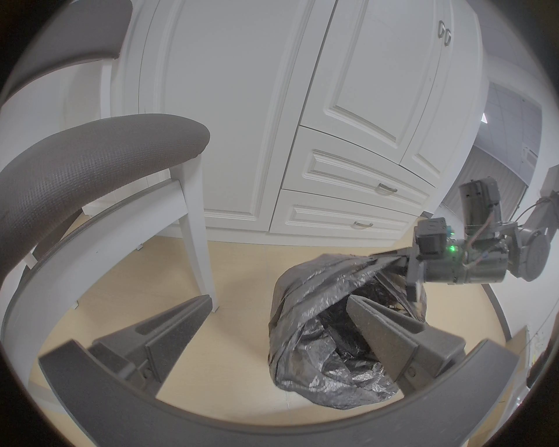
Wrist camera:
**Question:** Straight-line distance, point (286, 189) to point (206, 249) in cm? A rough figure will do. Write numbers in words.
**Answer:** thirty centimetres

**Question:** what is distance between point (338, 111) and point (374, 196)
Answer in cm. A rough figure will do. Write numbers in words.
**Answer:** thirty-four centimetres

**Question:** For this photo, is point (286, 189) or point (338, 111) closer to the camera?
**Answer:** point (338, 111)

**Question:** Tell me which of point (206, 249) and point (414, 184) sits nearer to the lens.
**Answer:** point (206, 249)

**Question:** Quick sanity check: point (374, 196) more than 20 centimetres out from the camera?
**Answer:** yes

